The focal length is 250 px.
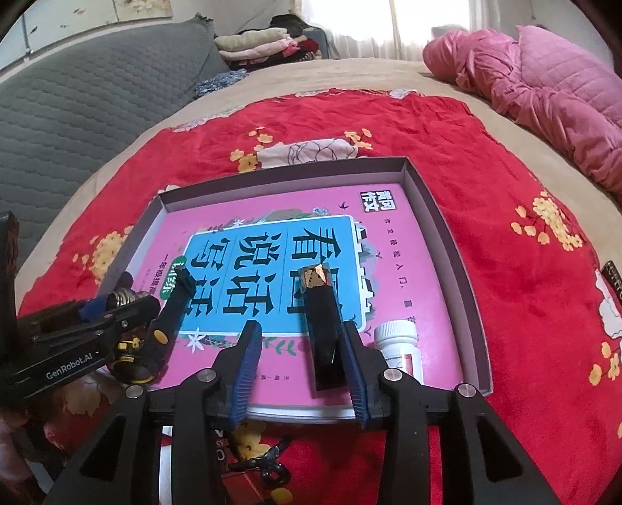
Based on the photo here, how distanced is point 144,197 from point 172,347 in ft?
0.943

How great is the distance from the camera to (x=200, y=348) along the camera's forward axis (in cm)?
15.9

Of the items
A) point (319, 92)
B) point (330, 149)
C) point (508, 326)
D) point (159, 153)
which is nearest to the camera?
point (508, 326)

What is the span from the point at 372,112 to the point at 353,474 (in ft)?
1.728

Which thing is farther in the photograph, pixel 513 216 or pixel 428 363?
pixel 513 216

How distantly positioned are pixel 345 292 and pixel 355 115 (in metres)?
0.383

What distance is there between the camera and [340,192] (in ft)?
0.834

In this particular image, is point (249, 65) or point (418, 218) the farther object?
point (249, 65)

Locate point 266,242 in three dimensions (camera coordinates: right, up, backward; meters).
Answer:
(-0.039, 0.009, -0.220)

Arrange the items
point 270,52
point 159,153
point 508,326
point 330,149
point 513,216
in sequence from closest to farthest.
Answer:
point 508,326, point 513,216, point 330,149, point 159,153, point 270,52

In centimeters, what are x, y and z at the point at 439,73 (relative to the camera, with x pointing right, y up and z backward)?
(50.4, 69.7, -68.9)

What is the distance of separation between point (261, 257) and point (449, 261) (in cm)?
14.8

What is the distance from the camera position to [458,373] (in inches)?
4.67

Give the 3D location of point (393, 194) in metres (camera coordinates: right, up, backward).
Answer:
(0.084, 0.059, -0.240)

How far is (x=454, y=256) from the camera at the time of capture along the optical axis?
0.149m

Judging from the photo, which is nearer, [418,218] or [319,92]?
[418,218]

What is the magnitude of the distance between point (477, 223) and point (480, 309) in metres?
0.091

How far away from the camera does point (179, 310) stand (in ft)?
0.566

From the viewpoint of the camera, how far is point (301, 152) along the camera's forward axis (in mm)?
317

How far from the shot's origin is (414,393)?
0.064 metres

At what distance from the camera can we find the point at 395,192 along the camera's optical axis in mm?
240

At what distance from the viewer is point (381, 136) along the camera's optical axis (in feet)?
1.161

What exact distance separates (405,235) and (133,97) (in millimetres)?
1128
